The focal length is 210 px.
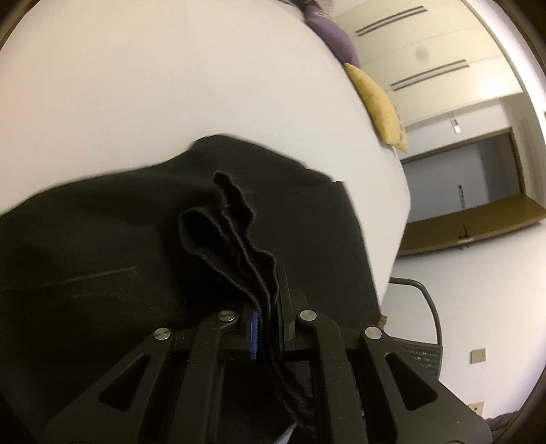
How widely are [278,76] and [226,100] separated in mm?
179

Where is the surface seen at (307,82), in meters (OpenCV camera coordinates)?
(0.096, -0.329, 0.419)

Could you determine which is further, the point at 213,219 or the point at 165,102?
the point at 165,102

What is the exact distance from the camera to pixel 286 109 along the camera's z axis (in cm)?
31.9

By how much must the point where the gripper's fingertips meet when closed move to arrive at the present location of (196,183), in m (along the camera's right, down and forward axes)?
(-0.047, -0.059, 0.003)

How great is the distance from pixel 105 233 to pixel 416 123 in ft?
9.59

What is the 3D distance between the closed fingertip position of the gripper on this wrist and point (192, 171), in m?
0.09

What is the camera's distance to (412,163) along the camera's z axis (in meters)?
2.18

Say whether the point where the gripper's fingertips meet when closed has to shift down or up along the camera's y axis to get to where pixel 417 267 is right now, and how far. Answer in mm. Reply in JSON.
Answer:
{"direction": "down", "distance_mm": 323}

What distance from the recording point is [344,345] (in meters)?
0.06

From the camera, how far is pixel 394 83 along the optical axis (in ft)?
5.98

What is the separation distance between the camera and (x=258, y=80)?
0.28 meters

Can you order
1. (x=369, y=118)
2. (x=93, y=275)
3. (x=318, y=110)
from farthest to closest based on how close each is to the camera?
1. (x=369, y=118)
2. (x=318, y=110)
3. (x=93, y=275)

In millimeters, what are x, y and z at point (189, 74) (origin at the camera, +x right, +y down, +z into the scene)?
(-94, -175, 195)

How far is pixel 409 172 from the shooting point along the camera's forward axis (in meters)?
2.26

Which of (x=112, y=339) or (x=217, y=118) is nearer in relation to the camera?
(x=112, y=339)

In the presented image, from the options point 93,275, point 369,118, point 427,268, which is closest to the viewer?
point 93,275

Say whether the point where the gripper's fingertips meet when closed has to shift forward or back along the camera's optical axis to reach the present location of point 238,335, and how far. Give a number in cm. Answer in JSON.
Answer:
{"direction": "back", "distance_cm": 6.1}

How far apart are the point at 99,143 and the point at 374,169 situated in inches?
27.10

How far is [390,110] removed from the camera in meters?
0.76

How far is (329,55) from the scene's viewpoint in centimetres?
70.1

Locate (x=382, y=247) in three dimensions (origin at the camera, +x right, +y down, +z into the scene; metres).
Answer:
(0.311, 0.075, 0.508)

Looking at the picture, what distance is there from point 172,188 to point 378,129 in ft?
3.02

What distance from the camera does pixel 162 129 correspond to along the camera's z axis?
0.538ft

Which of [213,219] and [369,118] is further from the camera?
[369,118]

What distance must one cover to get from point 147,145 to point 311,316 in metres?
0.18

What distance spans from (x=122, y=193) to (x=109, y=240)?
0.093 feet
